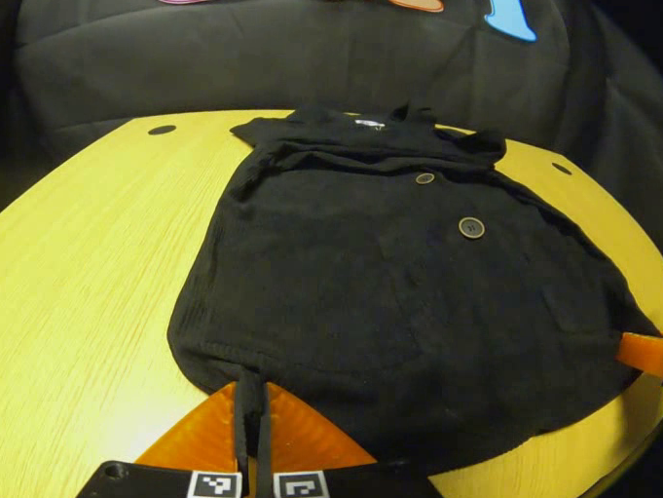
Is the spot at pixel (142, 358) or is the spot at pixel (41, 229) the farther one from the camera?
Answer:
spot at pixel (41, 229)
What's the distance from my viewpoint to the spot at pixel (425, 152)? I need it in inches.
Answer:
12.7
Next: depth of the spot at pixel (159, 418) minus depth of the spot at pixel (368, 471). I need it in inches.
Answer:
1.7
